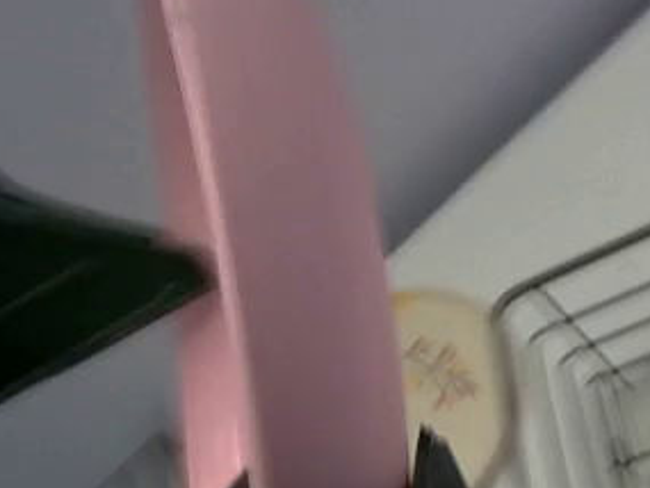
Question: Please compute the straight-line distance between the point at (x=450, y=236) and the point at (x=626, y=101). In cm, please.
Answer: The distance is about 17.0 centimeters.

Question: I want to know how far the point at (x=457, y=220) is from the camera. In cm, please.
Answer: It's about 73.5 centimeters away.

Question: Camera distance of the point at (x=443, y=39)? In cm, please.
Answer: Maybe 72.5 centimeters.

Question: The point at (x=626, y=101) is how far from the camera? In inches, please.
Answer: Somewhere near 27.1 inches.

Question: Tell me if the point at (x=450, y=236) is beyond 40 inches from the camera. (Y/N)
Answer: N.

